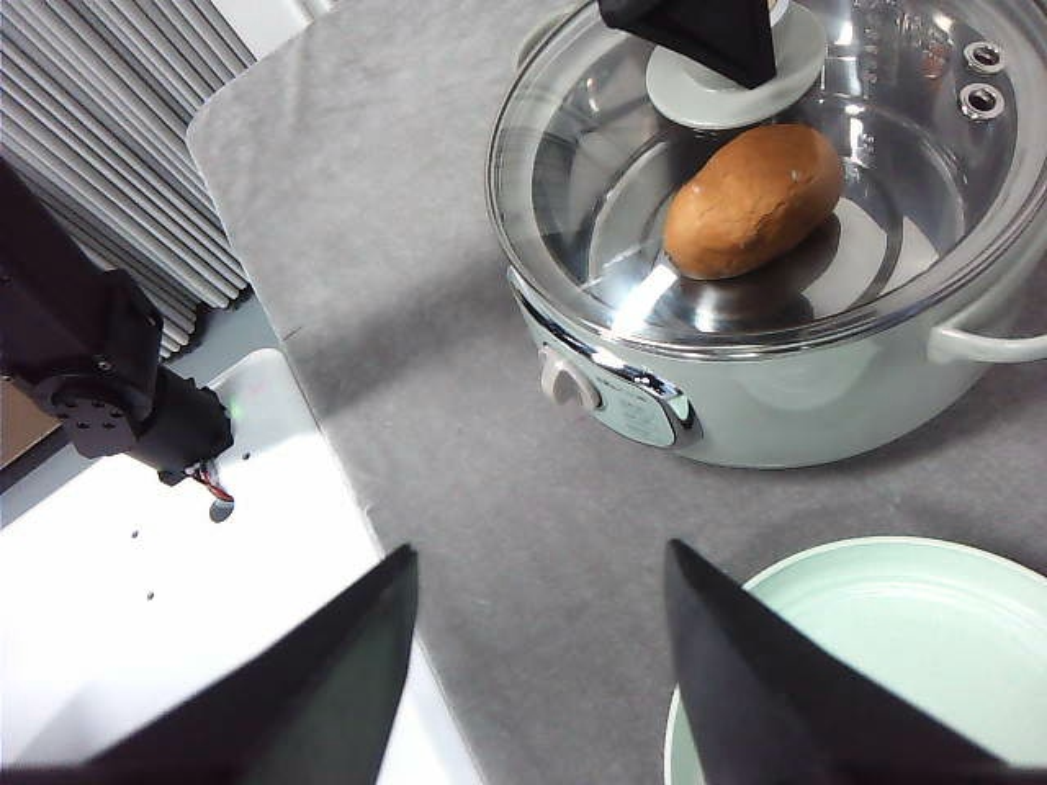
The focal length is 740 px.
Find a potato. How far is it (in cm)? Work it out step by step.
Pixel: (769, 187)
Edges: (709, 161), (794, 246)
Size in the image = √((794 − 709)² + (246 − 161)²) = 120 px
Real size ≈ 6.0 cm
Distance from the camera = focal length × real size / size in the image = 740 × 6.0 / 120 = 37.0 cm
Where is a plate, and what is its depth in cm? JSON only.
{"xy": [939, 620], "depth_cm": 32.9}
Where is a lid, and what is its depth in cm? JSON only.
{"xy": [928, 105], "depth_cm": 34.9}
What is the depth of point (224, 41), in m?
1.312
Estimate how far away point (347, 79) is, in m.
0.664
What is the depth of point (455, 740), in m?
0.382
